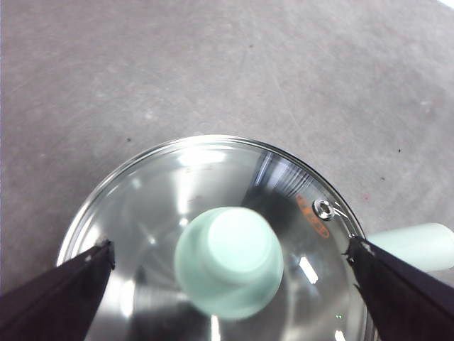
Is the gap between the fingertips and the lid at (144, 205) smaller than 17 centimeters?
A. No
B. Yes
B. Yes
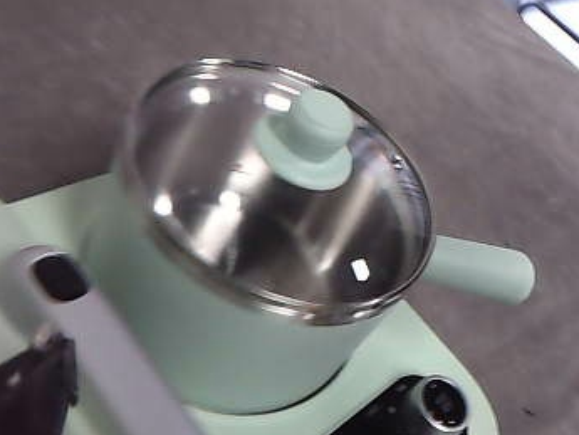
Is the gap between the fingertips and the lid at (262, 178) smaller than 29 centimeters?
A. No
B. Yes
B. Yes
